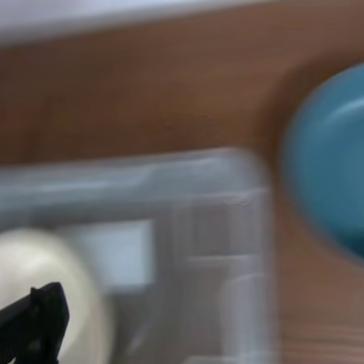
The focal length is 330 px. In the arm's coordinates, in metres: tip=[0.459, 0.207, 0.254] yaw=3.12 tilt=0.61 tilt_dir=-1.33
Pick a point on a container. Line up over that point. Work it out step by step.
Container: pixel (230, 202)
Going straight down, the gripper lands at: (262, 251)
Gap right in the image ≈ -0.034 m
Gap up in the image ≈ 0.053 m
Image right, in the arm's axes = (cos(yaw), sin(yaw)) = (cos(3.12), sin(3.12)) = (-1.000, 0.022)
Image up, in the arm's axes = (-sin(yaw), cos(yaw)) = (-0.022, -1.000)
Move = gap right · image right + gap up · image up = -0.034 · (-1.000, 0.022) + 0.053 · (-0.022, -1.000) = (0.033, -0.054) m
Target = tip + move = (0.459, 0.207) + (0.033, -0.054) = (0.492, 0.153) m
Distance to move = √(0.033² + (-0.054)²) = 0.063 m
Lined up already (within 0.02 m)? 0.063 ≥ 0.02, so no
